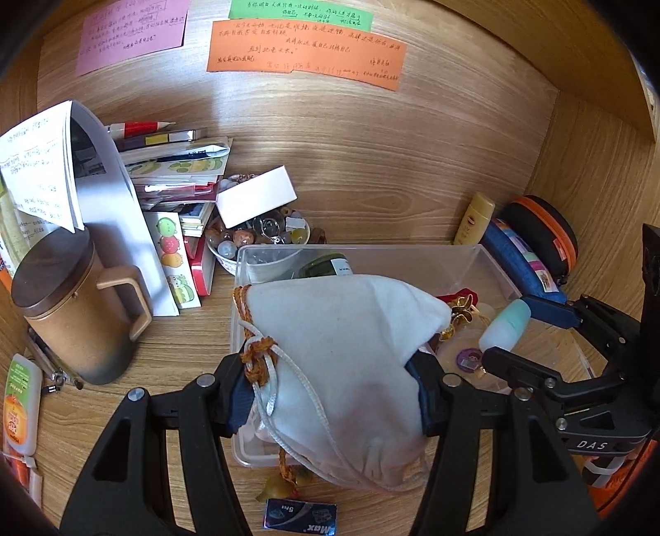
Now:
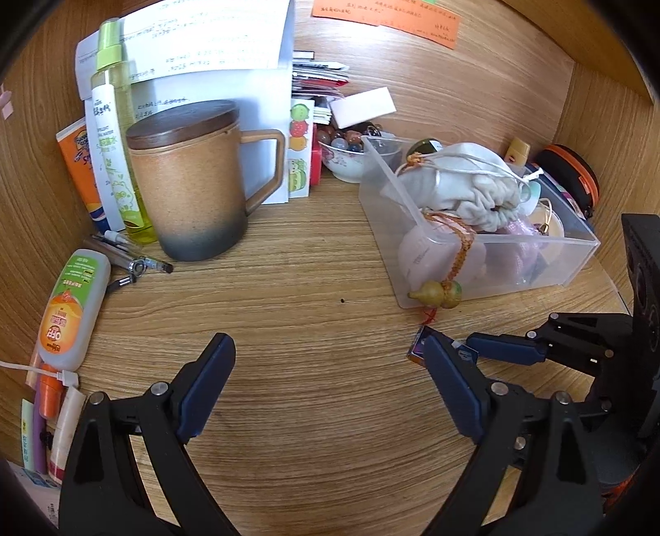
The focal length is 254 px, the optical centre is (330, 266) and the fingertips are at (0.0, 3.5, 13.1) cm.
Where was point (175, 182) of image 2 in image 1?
[51, 340]
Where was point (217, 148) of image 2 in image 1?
[69, 313]
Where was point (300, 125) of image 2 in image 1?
[170, 241]
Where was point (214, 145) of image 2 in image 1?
[65, 312]
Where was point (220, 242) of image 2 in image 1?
[109, 372]
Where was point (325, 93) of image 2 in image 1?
[194, 199]
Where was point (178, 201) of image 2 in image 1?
[60, 351]
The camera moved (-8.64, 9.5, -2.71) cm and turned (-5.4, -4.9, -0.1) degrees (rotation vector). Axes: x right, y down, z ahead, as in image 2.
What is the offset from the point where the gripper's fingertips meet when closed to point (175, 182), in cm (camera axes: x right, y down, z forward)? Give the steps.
Match in image 1: (51, 340)
Lens distortion: too large to triangulate
Depth ≈ 13.4 cm
Right of the camera ≈ -9.9 cm
Down from the camera ≈ -5.4 cm
Offset = (right, down, depth) - fingertips = (-9.9, -5.4, 13.4) - (0.0, 3.5, 13.1) = (-9.9, -8.9, 0.3) cm
Between the fingers? no
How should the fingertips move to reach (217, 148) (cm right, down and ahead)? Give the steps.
Match in image 1: (69, 313)
Lens distortion: too large to triangulate
Depth ≈ 13.8 cm
Right of the camera ≈ -7.2 cm
Down from the camera ≈ -7.6 cm
Offset = (right, down, depth) - fingertips = (-7.2, -7.6, 13.8) - (0.0, 3.5, 13.1) = (-7.2, -11.1, 0.7) cm
Between the fingers? no
